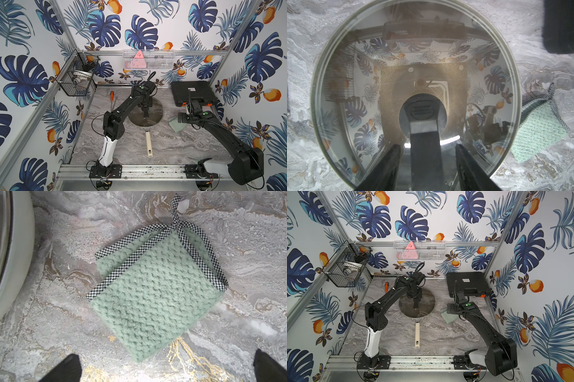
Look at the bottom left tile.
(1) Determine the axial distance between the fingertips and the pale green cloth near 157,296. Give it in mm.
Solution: 115mm.
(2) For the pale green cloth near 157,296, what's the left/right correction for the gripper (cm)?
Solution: Left 1.7cm.
